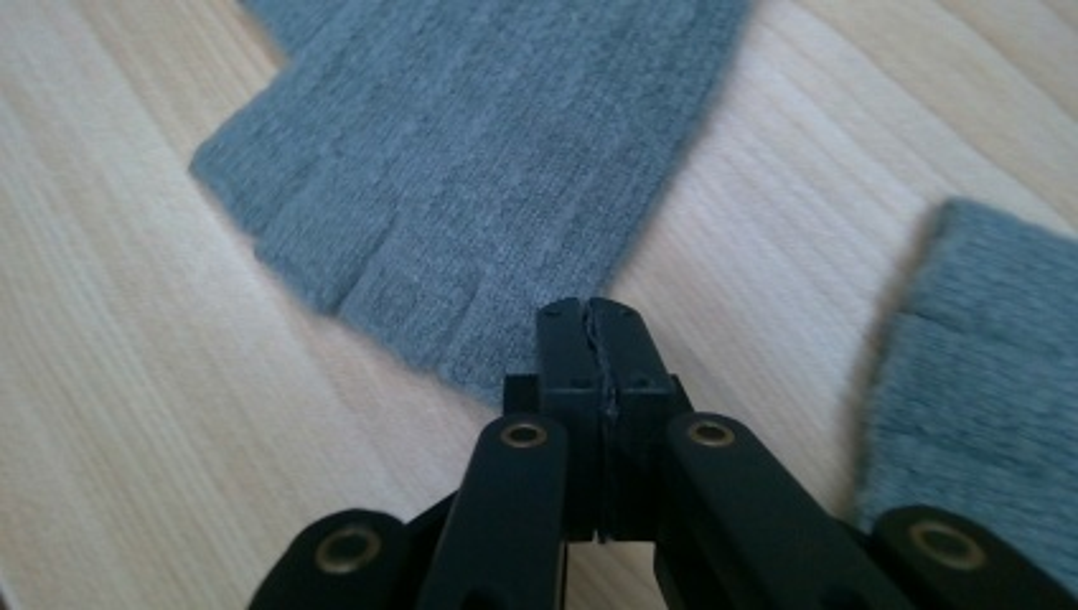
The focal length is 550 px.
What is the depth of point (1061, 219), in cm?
10.8
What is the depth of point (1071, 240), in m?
0.105
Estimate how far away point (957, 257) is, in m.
0.105
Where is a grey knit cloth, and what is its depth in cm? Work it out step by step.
Location: (438, 169)
Opposite edges: (282, 44), (643, 213)
Size in pixels = √((643 - 282)² + (213 - 44)²) = 399 px
Real size ≈ 9.3 cm
Depth = focal length · real size / size in pixels = 550 · 9.3 / 399 = 12.8 cm
